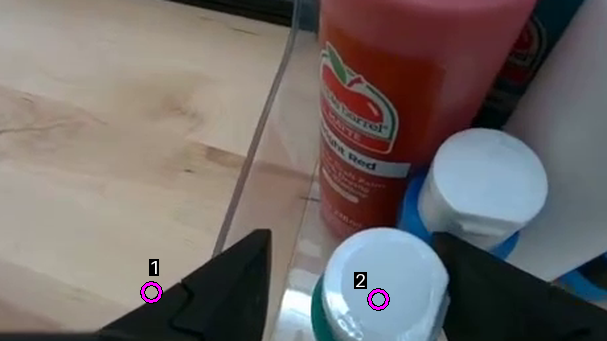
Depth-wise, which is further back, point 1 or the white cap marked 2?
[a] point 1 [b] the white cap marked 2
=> a
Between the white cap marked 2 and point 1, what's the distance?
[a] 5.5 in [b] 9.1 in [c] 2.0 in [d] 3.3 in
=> a
